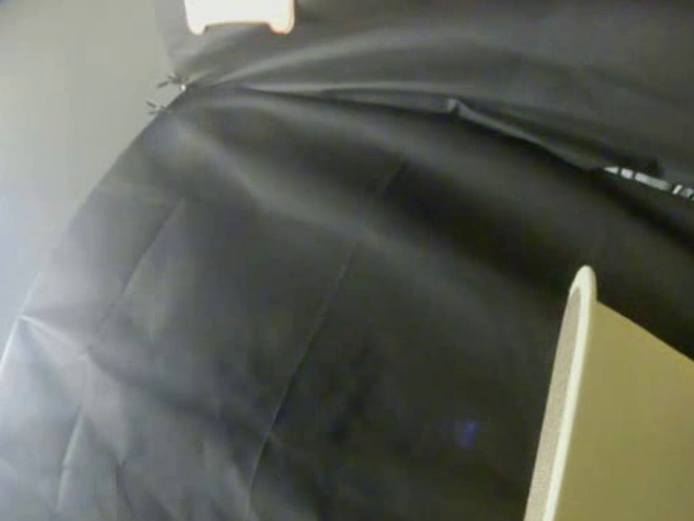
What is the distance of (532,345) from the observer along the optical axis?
0.601 m

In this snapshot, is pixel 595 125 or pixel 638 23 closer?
pixel 638 23

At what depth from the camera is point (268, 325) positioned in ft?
2.285

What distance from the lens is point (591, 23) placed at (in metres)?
0.598

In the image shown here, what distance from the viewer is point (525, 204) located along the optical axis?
0.749 m

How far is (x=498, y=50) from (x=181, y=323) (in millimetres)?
724

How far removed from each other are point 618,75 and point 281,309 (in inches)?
26.77

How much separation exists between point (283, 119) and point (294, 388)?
66.3 centimetres

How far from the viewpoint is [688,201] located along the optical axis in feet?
2.283

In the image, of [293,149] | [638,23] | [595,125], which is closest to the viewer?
[638,23]

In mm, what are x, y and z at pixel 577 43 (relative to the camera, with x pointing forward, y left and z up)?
(643, -317, 435)

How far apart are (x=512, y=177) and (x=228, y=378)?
58.5 cm

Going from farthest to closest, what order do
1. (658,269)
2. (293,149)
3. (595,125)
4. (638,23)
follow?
(293,149), (595,125), (658,269), (638,23)

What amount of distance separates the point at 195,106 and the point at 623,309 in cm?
113.0

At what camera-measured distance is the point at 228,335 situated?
2.298 feet

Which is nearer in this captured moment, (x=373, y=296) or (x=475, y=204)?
(x=373, y=296)

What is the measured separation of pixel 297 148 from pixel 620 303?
2.265 ft

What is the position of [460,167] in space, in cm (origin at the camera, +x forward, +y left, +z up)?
(81.0, -18.8, 19.2)

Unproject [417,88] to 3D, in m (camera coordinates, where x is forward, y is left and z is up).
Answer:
(0.894, -0.107, 0.399)

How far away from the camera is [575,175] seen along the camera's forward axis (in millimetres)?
769

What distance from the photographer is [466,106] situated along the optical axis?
0.872 metres

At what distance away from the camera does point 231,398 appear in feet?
2.100

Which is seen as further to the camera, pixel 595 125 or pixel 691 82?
pixel 595 125
